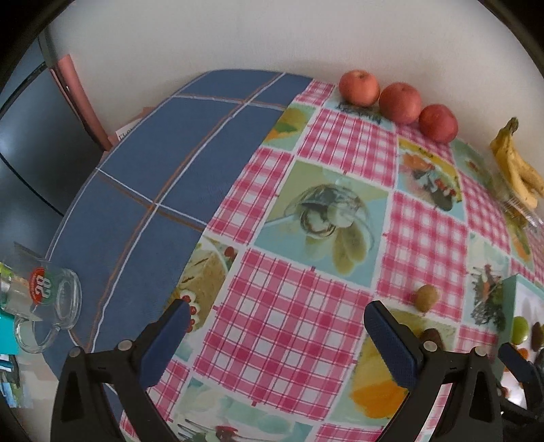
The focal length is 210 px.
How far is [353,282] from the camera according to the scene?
174 mm

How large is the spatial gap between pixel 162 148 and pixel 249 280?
0.791ft

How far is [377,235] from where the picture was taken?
19.2cm

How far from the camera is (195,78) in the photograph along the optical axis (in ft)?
1.235

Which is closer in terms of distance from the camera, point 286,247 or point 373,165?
point 286,247

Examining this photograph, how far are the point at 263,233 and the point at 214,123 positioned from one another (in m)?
0.205

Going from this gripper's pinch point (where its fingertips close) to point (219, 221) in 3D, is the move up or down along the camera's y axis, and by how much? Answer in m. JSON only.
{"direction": "up", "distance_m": 0.052}

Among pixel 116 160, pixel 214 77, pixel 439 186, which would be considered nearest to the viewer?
pixel 439 186

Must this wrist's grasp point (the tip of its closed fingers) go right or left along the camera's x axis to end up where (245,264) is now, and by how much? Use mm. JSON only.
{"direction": "left", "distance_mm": 27}

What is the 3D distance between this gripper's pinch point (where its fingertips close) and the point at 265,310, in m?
0.046

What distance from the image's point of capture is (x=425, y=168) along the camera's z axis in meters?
0.225

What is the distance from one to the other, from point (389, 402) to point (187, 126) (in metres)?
0.437

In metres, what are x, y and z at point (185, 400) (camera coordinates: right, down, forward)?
(-0.080, 0.144, 0.132)

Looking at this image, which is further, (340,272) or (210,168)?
(210,168)

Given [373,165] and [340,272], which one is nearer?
[340,272]

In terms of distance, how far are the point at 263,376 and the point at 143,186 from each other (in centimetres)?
26.0

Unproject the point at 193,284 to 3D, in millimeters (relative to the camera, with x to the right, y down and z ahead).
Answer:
(-74, 42, 178)

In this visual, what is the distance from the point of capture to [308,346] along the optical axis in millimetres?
154

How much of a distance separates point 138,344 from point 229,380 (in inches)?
4.43

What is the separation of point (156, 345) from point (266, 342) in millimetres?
107

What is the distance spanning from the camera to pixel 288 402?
0.440 ft

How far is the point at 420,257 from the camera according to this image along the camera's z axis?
18.0cm

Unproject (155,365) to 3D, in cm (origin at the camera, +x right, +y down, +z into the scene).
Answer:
(-4.8, 5.1, 6.3)

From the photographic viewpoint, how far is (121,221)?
21.1 cm

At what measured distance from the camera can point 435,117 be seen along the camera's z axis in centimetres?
22.2

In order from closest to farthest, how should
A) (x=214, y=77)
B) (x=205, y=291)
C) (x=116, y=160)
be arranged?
1. (x=205, y=291)
2. (x=116, y=160)
3. (x=214, y=77)

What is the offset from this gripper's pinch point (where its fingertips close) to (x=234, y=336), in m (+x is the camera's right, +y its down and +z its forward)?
(-0.034, 0.046, 0.028)
